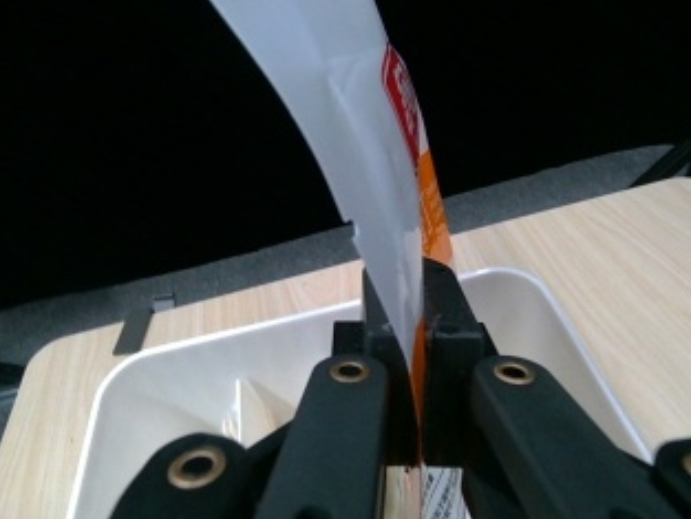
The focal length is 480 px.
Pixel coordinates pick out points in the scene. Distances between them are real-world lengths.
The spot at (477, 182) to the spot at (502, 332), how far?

The 3D distance between the spot at (477, 182) and the spot at (502, 332) comes to 940 mm.

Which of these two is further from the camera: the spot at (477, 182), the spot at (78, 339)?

Of the two, the spot at (477, 182) and the spot at (78, 339), the farther is the spot at (477, 182).

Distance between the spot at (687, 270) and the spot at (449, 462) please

The direct distance between the spot at (687, 270) and the spot at (449, 462) works out to 363 mm.

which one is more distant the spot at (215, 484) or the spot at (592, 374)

Given the spot at (215, 484) and the spot at (592, 374), the farther one from the lens is the spot at (592, 374).

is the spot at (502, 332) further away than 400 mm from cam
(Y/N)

N.

